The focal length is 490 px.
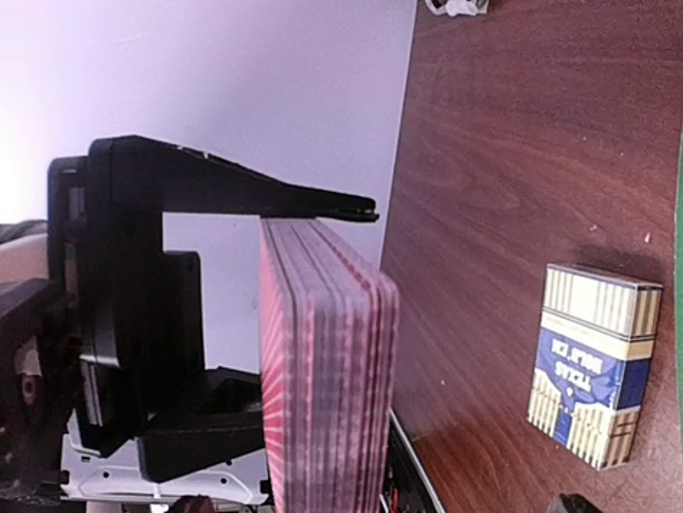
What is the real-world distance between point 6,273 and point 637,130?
260mm

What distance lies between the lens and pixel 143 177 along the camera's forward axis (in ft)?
0.446

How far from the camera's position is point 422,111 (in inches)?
18.37

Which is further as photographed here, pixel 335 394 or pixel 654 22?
pixel 654 22

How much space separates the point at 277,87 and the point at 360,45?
10.8 cm

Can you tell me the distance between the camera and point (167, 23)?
48.9cm

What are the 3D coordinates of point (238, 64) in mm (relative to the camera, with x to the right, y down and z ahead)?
(-119, -219, 522)

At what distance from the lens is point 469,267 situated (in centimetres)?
37.1

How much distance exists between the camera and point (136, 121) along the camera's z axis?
1.713 ft

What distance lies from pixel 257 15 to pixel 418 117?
8.71 inches

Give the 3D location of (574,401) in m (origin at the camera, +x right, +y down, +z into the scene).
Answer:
(0.115, 0.072, 0.216)

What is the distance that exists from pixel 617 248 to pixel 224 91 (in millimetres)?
455

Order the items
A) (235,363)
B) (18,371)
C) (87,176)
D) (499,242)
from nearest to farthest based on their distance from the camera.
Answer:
(18,371) < (87,176) < (499,242) < (235,363)

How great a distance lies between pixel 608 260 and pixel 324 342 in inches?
7.89

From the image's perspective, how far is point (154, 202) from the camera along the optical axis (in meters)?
0.138

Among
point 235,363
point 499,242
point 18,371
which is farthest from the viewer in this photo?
point 235,363

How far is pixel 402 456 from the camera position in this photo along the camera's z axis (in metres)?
0.474

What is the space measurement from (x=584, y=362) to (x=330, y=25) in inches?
18.18

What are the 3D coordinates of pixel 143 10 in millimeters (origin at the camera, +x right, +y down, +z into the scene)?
(-227, -276, 476)

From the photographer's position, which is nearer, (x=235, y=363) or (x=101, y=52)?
(x=101, y=52)

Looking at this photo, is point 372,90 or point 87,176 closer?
point 87,176

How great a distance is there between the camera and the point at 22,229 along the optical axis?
15.8cm

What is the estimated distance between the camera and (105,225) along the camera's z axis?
137 millimetres
